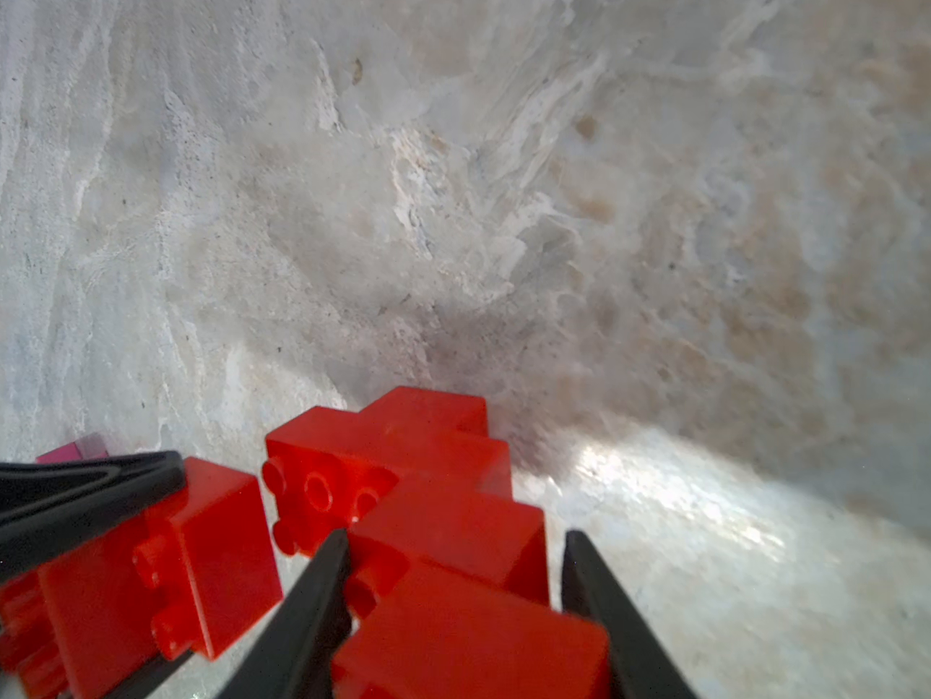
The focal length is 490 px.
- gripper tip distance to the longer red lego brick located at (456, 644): 27 mm
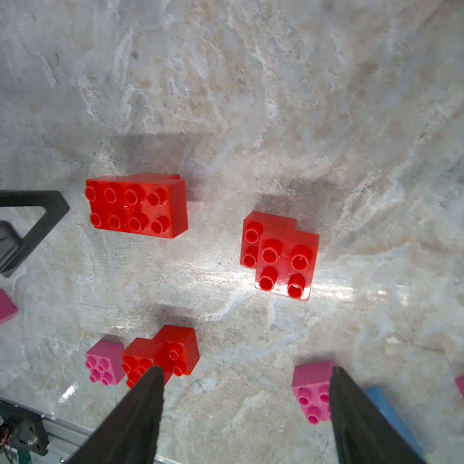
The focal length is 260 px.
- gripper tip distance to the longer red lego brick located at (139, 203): 117 mm
